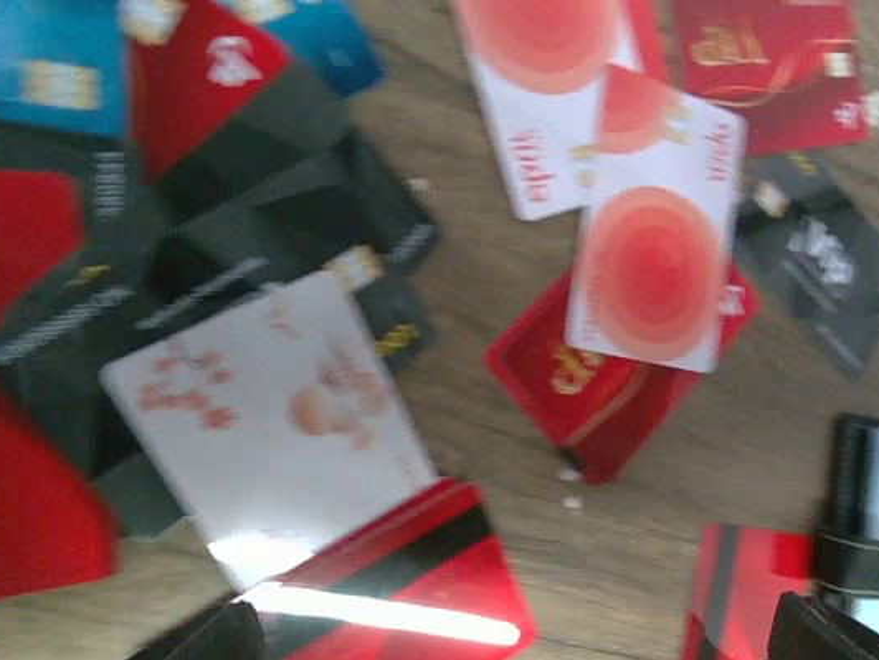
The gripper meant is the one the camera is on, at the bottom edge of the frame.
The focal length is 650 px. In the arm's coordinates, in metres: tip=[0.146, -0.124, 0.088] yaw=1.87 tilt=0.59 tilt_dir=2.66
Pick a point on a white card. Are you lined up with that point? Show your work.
White card: at (266, 412)
Where the gripper would land: (386, 530)
Error right in the image: about -0.029 m
Error up in the image: about 0.032 m
Image right, in the arm's axes = (cos(yaw), sin(yaw)) = (cos(1.87), sin(1.87)) = (-0.295, 0.956)
Image up, in the arm's axes = (-sin(yaw), cos(yaw)) = (-0.956, -0.295)
Move = error right * image right + error up * image up = -0.029 * (-0.295, 0.956) + 0.032 * (-0.956, -0.295) = (-0.022, -0.037) m
Target = tip + move = (0.146, -0.124) + (-0.022, -0.037) = (0.124, -0.161) m
Distance to move = sqrt((-0.022)^2 + (-0.037)^2) = 0.043 m
Lined up (within 0.02 m)? 0.043 >= 0.02, so no
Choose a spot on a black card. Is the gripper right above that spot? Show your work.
Black card: at (101, 164)
Where the gripper would land: (386, 530)
Error right in the image: about -0.060 m
Error up in the image: about 0.083 m
Image right, in the arm's axes = (cos(yaw), sin(yaw)) = (cos(1.87), sin(1.87)) = (-0.295, 0.956)
Image up, in the arm's axes = (-sin(yaw), cos(yaw)) = (-0.956, -0.295)
Move = error right * image right + error up * image up = -0.060 * (-0.295, 0.956) + 0.083 * (-0.956, -0.295) = (-0.062, -0.082) m
Target = tip + move = (0.146, -0.124) + (-0.062, -0.082) = (0.084, -0.206) m
Distance to move = sqrt((-0.062)^2 + (-0.082)^2) = 0.103 m
Lined up (within 0.02 m)? 0.103 >= 0.02, so no
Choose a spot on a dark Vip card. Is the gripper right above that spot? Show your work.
Dark Vip card: at (810, 247)
Where the gripper would land: (386, 530)
Error right in the image: about 0.155 m
Error up in the image: about 0.085 m
Image right, in the arm's axes = (cos(yaw), sin(yaw)) = (cos(1.87), sin(1.87)) = (-0.295, 0.956)
Image up, in the arm's axes = (-sin(yaw), cos(yaw)) = (-0.956, -0.295)
Move = error right * image right + error up * image up = 0.155 * (-0.295, 0.956) + 0.085 * (-0.956, -0.295) = (-0.127, 0.123) m
Target = tip + move = (0.146, -0.124) + (-0.127, 0.123) = (0.019, -0.001) m
Distance to move = sqrt((-0.127)^2 + 0.123^2) = 0.177 m
Lined up (within 0.02 m)? 0.177 >= 0.02, so no
